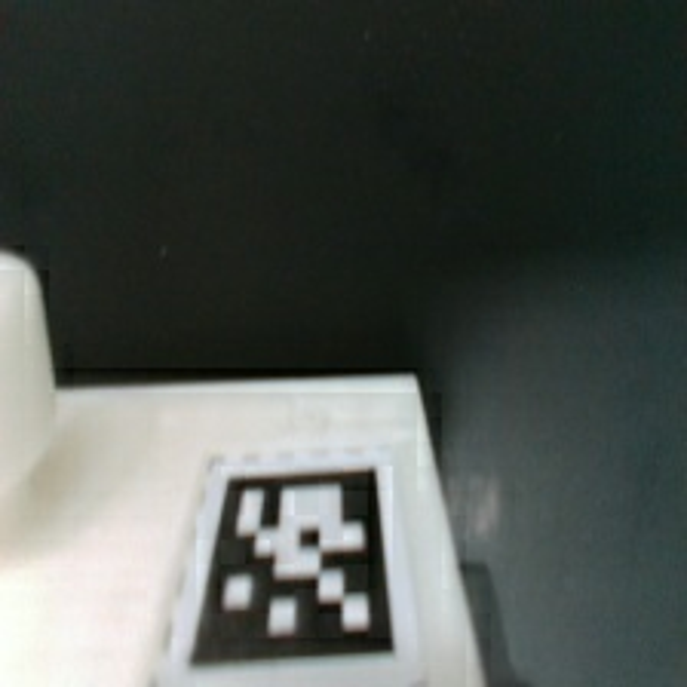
Judge whether the spot at pixel (317, 194) lies more than 20 cm away from the camera. Write 1 for yes and 0 for no.
0
The spot at pixel (642, 642) is how far from the camera (centimetres)?
Around 10.5 cm.
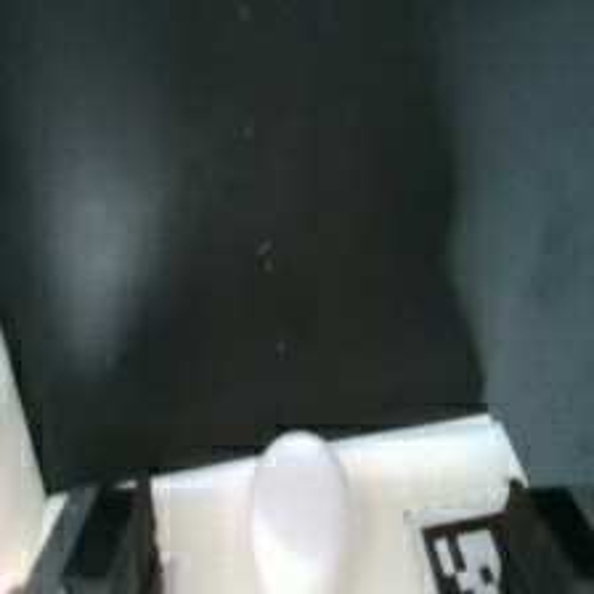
Judge whether the spot at pixel (566, 269) lies more than 20 cm away from the camera. Write 1 for yes and 0 for no.
0
The spot at pixel (102, 157) is how far from the camera (centimetres)?
Around 8.0 cm.
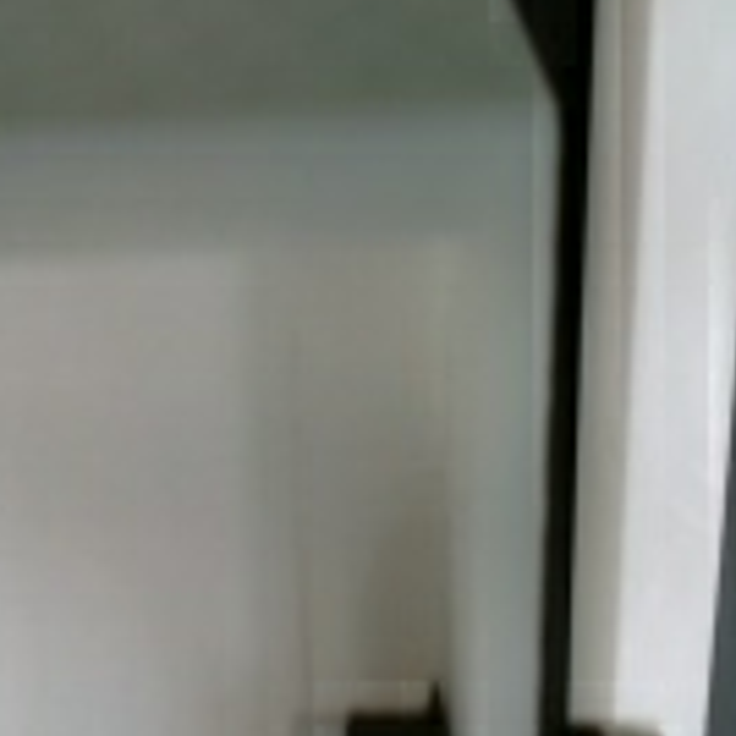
Judge whether the spot at pixel (628, 381) lies more than 6 cm away from the camera. Write 1 for yes and 0 for no.
1
The spot at pixel (568, 464) is how far from the camera (centimetres)?
Around 19.8 cm.
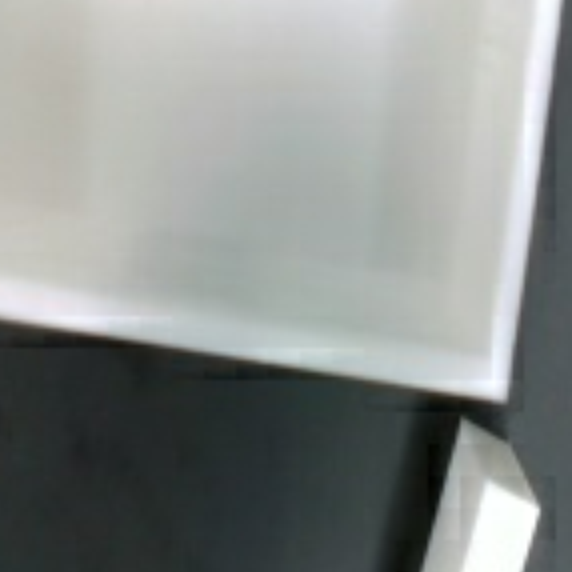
Judge whether the spot at pixel (534, 318) lies more than 10 cm away from the camera. Write 1 for yes and 0 for no.
1
The spot at pixel (182, 478) is how far from the camera (centimetres)?
Around 24.4 cm.
